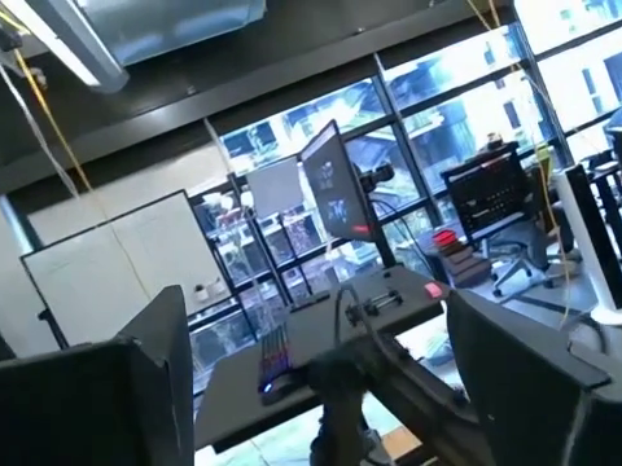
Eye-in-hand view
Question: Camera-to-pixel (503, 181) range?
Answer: about 231 centimetres

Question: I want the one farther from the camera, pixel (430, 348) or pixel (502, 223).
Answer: pixel (430, 348)

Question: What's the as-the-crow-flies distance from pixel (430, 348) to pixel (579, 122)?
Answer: about 274 centimetres

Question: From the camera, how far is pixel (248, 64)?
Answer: about 356 centimetres

